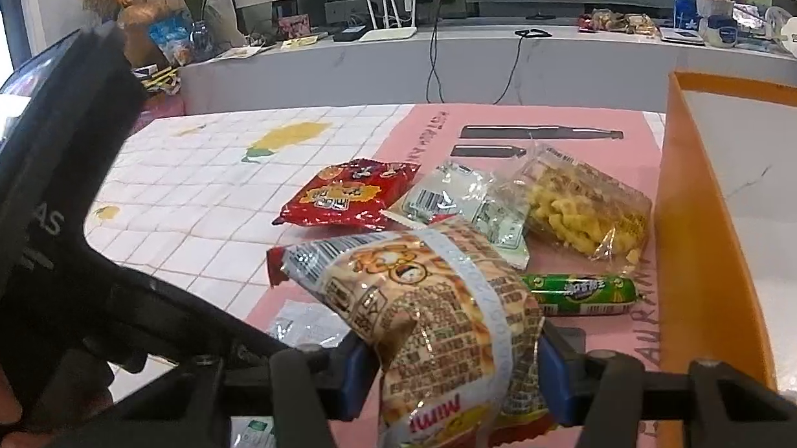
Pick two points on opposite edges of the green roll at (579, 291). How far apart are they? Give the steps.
Physical span ≈ 2.3 cm
Endpoints: (579, 275), (579, 316)
Span in the image = 316 - 275 = 41 px
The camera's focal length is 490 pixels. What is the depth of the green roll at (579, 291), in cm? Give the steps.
Depth = focal length * physical span / span in the image = 490 * 2.3 / 41 = 27.5 cm
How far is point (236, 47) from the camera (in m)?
1.794
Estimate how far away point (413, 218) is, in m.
0.314
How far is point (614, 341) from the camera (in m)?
0.246
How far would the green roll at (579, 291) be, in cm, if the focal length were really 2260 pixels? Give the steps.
Depth = focal length * physical span / span in the image = 2260 * 2.3 / 41 = 126.8 cm
